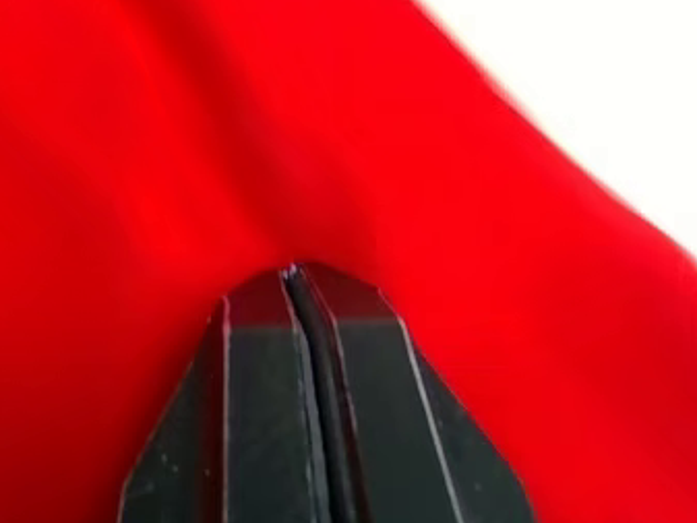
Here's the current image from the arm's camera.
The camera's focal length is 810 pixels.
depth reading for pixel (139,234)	9.2 centimeters.
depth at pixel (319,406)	6.7 centimeters.
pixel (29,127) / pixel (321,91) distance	3.7 centimeters.
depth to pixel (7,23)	9.9 centimeters.
